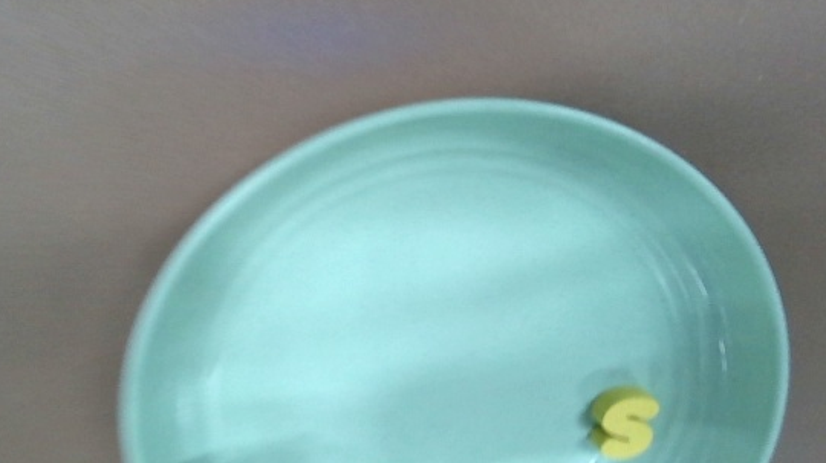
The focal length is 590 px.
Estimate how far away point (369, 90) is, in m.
0.164
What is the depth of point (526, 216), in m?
0.175
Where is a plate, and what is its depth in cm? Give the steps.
Location: (413, 300)
Edges: (141, 309), (786, 386)
Size in the image = √((786 − 141)² + (386 − 309)²) = 650 px
Actual size ≈ 18.8 cm
Depth = focal length × actual size ÷ size in the image = 590 × 18.8 ÷ 650 = 17.1 cm
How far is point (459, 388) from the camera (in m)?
0.196
